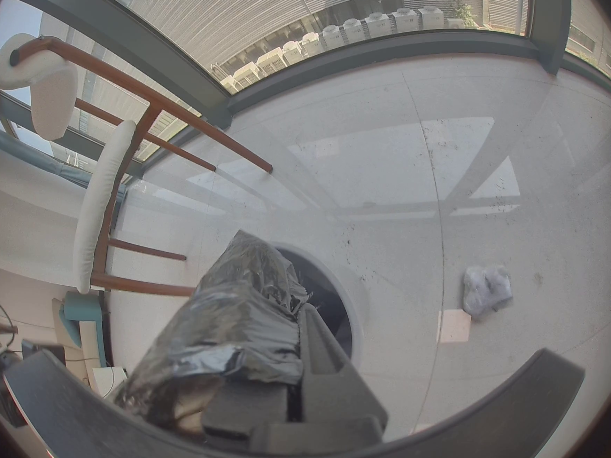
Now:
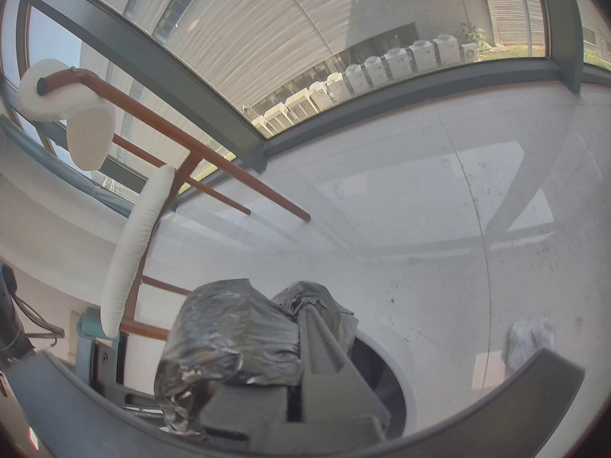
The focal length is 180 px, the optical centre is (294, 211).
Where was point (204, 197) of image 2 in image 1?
[169, 159]
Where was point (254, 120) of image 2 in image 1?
[223, 80]
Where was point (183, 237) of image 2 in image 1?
[152, 203]
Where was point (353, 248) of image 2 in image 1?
[313, 197]
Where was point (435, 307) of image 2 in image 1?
[389, 251]
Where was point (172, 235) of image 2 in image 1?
[140, 204]
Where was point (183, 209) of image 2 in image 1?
[149, 175]
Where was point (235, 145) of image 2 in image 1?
[200, 103]
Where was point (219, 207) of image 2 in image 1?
[186, 171]
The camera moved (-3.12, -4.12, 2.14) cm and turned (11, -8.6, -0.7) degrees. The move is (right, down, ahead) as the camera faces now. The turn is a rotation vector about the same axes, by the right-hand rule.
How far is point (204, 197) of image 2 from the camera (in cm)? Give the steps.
Match in image 1: (169, 159)
Lens distortion: too large to triangulate
Depth ≈ 129.6 cm
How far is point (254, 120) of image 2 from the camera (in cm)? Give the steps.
Match in image 1: (223, 80)
Lens distortion: too large to triangulate
Depth ≈ 82.0 cm
